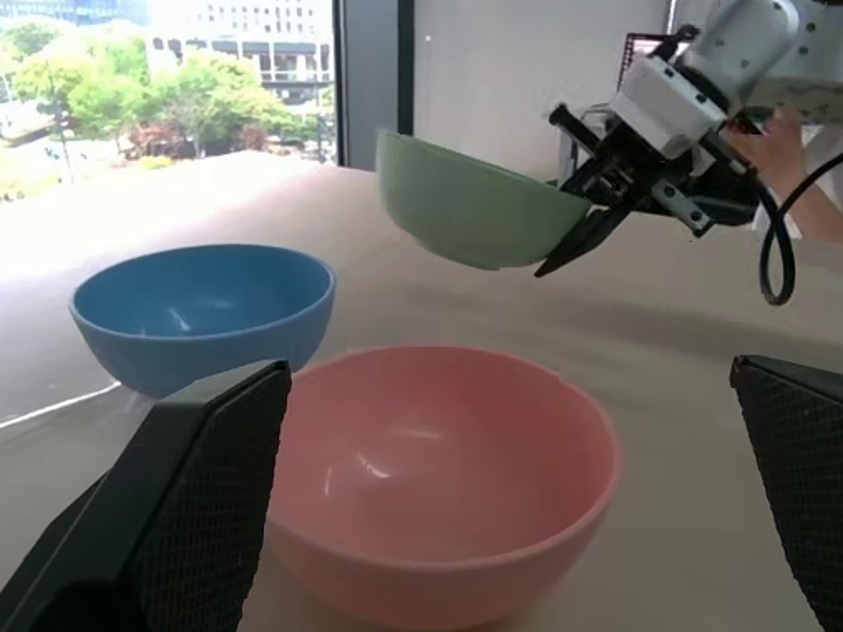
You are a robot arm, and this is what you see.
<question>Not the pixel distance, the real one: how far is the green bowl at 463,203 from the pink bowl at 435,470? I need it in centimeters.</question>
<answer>14.9 cm</answer>
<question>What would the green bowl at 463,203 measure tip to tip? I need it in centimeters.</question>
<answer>11.5 cm</answer>
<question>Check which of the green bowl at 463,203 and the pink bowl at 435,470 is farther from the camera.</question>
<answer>the green bowl</answer>
